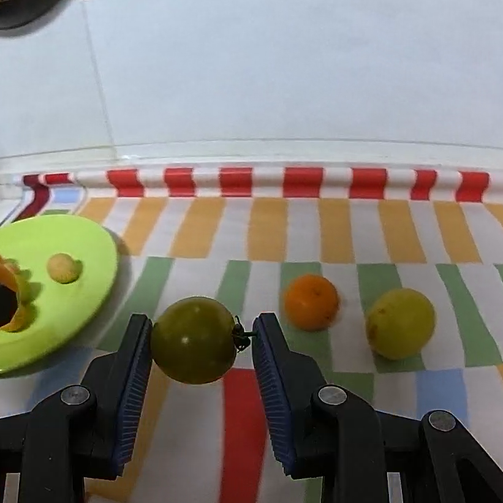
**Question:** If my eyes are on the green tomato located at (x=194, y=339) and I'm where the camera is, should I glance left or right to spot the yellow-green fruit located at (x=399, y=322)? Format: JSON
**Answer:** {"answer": "right"}

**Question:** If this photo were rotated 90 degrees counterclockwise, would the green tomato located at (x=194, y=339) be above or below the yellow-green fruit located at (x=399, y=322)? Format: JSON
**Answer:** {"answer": "below"}

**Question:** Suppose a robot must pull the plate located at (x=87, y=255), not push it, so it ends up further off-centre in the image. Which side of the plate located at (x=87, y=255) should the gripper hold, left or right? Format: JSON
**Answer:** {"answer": "left"}

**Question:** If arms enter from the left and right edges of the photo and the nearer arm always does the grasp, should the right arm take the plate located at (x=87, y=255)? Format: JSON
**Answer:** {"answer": "no"}

